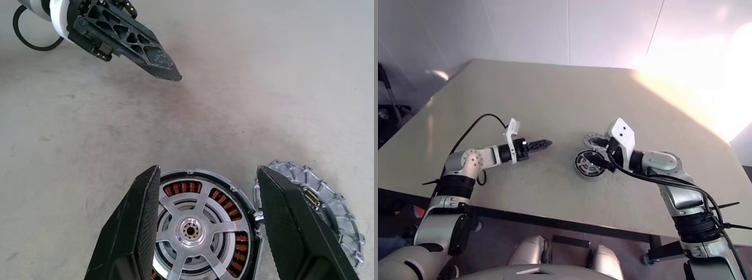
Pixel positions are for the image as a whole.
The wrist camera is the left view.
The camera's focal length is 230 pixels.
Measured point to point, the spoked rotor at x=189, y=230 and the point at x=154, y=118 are 124 mm apart.
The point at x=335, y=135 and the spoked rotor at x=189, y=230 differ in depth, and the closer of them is the spoked rotor at x=189, y=230.
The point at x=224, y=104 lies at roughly 252 mm from the camera.
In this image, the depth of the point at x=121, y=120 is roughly 229 mm.
